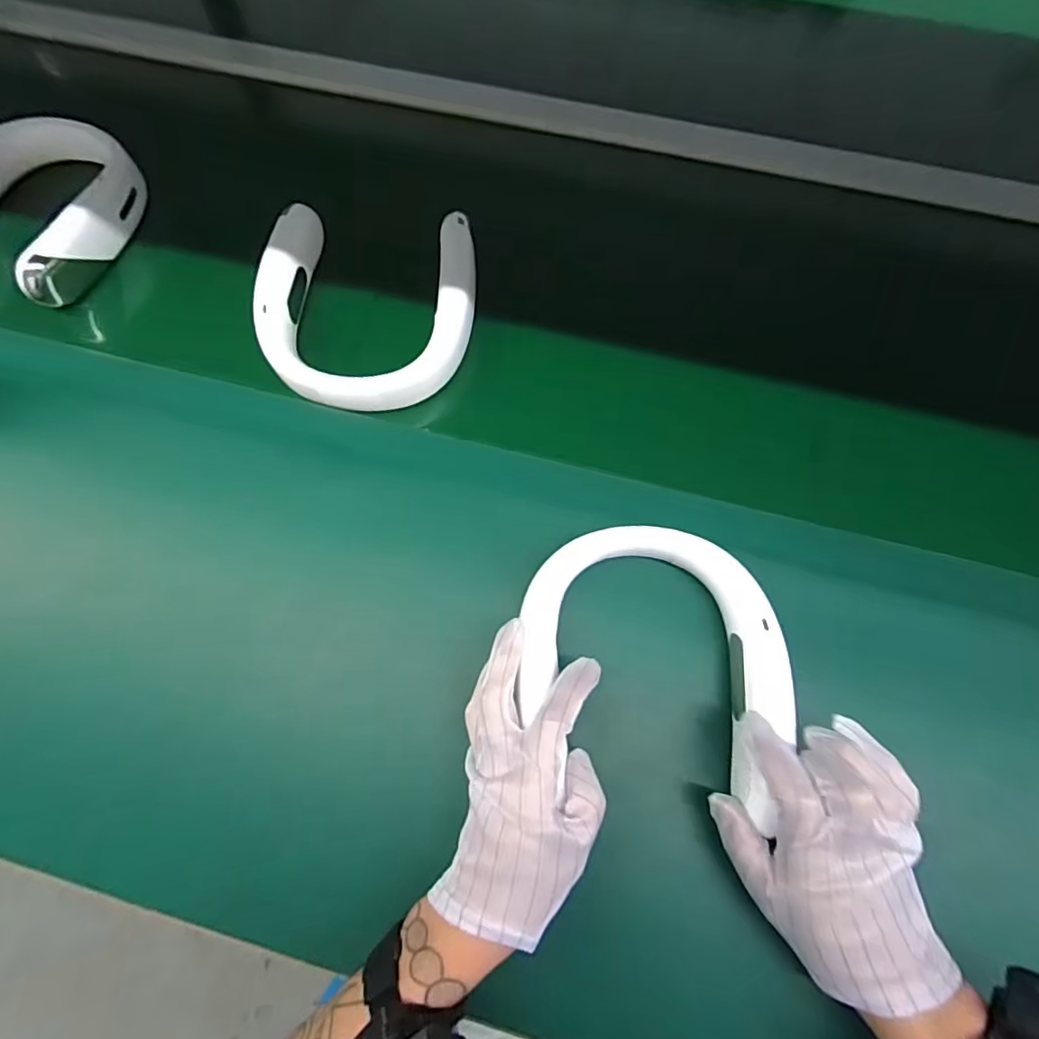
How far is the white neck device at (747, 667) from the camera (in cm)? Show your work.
Opposite edges: (562, 547), (772, 837)
Actual size ≈ 25.7 cm
Size in the image = √((772 − 562)² + (837 − 547)²) = 358 px
Focal length ≈ 540 px
Distance = focal length × actual size ÷ size in the image = 540 × 25.7 ÷ 358 = 38.8 cm
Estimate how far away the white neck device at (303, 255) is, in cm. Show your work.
Opposite edges: (252, 307), (475, 307)
Actual size ≈ 20.6 cm
Size in the image = 475 − 252 = 223 px
Distance = focal length × actual size ÷ size in the image = 540 × 20.6 ÷ 223 = 49.9 cm
